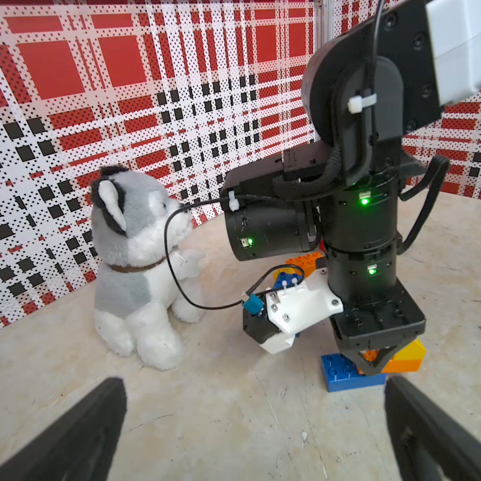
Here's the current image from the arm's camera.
Interpolating halfway from the blue brick at pixel <340, 369> toward the stuffed dog at pixel <136, 291>, is the new point to the right or left of where you started?
=> left
Is the stuffed dog at pixel <136, 291> less or more of a hazard to an arm working on the left side of the view than to one on the right?
=> more
If the gripper and the blue brick at pixel <340, 369> were listed in the camera's left-to-right order, would the blue brick at pixel <340, 369> come last?
=> yes
